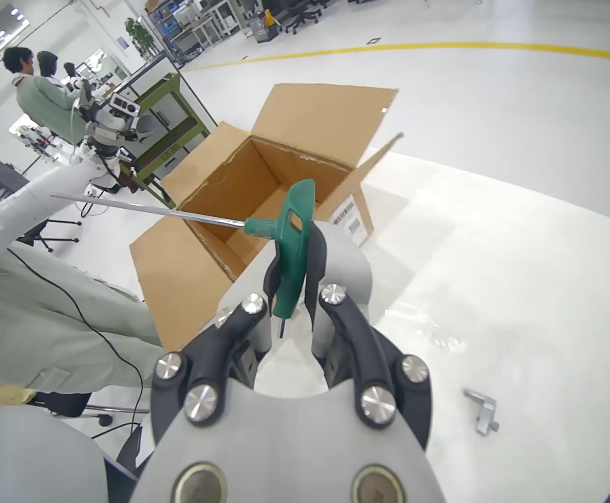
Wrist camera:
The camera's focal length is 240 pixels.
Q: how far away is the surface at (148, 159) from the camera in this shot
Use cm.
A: That's 160.6 centimeters.
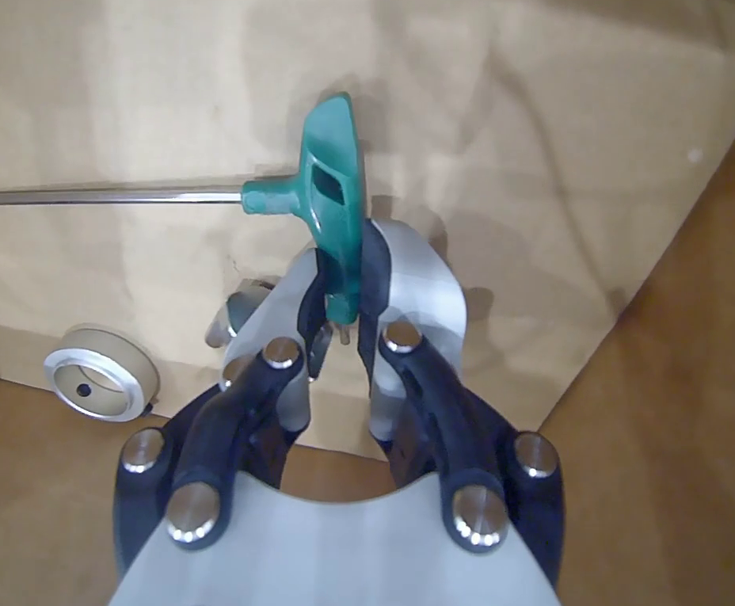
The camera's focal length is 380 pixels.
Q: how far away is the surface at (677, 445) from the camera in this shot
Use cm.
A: That's 12.1 centimeters.
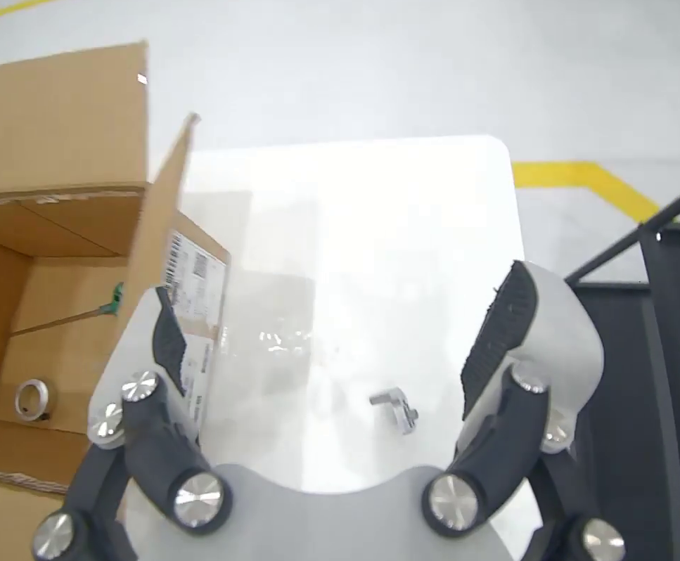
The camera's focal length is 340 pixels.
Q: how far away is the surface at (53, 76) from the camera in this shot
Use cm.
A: That's 27.0 centimeters.
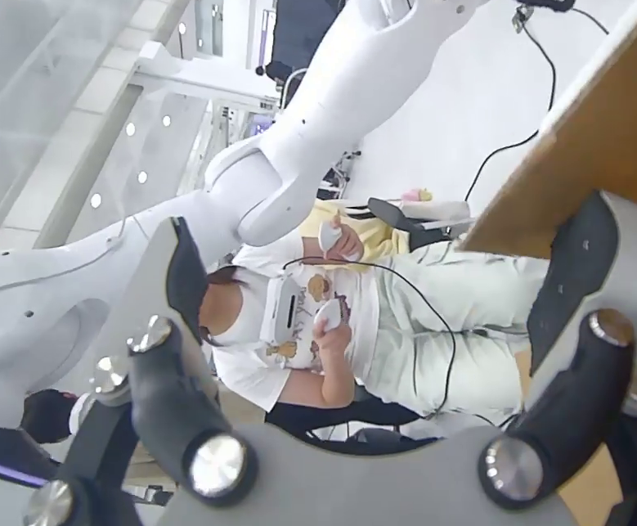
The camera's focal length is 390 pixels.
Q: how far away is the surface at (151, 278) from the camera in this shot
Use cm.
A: That's 10.4 centimeters.
